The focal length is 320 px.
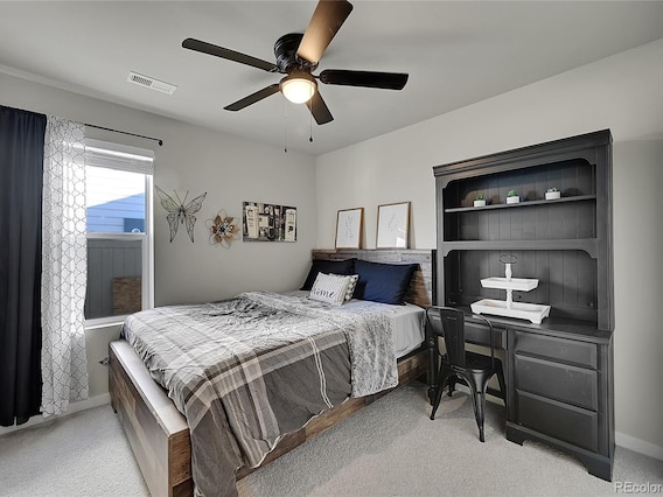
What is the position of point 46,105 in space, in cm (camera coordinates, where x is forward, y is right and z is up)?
(240, -225, 113)

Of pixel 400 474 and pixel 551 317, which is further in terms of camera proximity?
pixel 551 317

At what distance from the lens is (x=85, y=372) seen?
250cm

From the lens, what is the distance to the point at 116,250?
2846 millimetres

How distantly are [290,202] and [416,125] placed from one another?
1.76m

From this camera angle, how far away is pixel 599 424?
193cm

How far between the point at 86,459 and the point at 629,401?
140 inches

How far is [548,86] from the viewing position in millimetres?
2542

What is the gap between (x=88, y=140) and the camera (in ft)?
8.42

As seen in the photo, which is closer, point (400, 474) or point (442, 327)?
point (400, 474)

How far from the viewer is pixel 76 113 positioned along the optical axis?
8.34 feet

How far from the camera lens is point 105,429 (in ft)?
7.49

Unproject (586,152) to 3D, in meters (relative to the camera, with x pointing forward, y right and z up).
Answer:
(2.13, 1.63, 0.62)

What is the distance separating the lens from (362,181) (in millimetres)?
3877

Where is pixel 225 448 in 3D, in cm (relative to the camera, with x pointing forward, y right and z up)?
(144, -49, -92)

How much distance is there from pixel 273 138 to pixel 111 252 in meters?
2.09

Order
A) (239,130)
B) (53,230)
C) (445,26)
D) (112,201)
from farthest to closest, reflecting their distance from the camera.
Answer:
(239,130) > (112,201) > (53,230) > (445,26)

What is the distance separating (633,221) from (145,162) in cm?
386

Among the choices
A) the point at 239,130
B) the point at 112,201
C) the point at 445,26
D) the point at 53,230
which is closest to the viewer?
the point at 445,26

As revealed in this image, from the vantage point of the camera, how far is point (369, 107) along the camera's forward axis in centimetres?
295

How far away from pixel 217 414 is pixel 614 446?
2467 mm

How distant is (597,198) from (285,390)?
2256 millimetres
